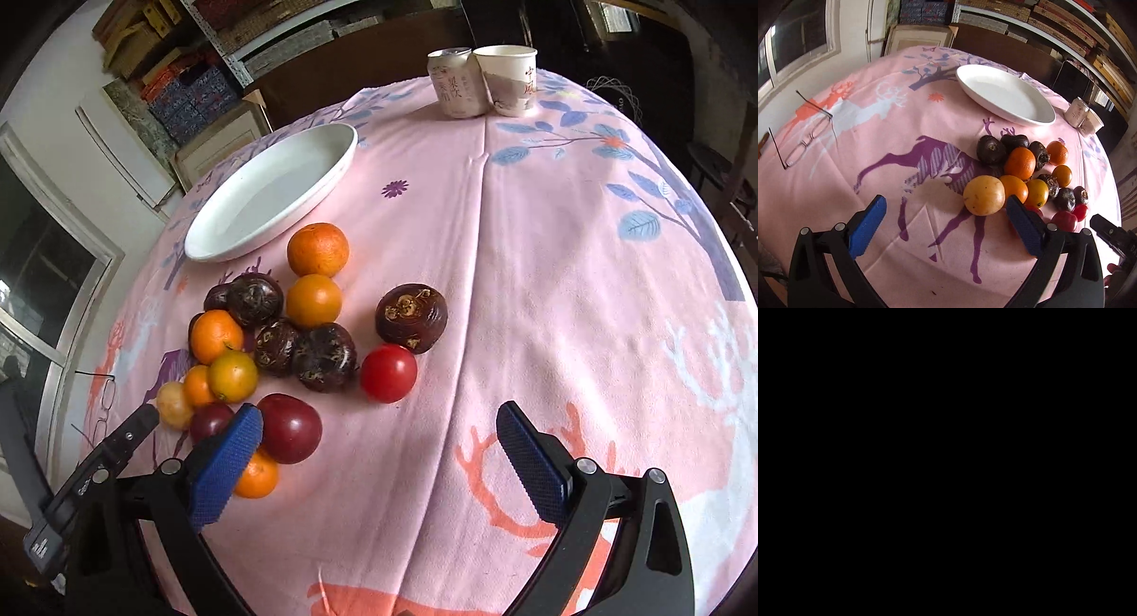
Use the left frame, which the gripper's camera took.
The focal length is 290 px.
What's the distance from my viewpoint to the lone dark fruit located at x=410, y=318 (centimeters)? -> 15.4cm
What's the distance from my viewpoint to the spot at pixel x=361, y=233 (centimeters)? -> 23.5cm
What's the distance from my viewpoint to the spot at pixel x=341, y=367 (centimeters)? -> 15.8cm
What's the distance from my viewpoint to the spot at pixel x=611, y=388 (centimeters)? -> 11.1cm
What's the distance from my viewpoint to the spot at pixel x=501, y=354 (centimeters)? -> 14.4cm
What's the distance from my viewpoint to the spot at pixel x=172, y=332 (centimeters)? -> 28.4cm
